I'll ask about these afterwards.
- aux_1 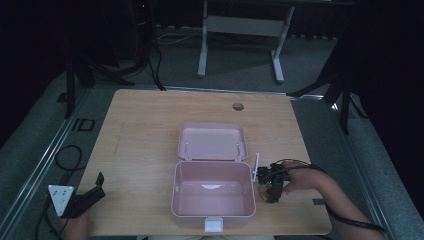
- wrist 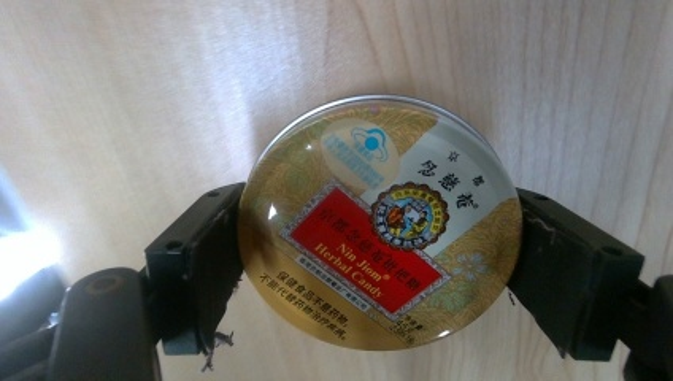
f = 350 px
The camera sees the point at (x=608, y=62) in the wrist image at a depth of 93 millimetres.
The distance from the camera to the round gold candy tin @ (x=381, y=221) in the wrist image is 77 millimetres.
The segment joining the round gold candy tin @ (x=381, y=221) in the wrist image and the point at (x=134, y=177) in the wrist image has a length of 91 millimetres.
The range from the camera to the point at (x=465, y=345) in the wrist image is 137 millimetres.
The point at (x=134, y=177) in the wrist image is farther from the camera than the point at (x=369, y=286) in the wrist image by 36 millimetres.
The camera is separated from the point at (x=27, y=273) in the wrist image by 140 millimetres.
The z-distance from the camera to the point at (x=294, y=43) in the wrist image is 98 millimetres.
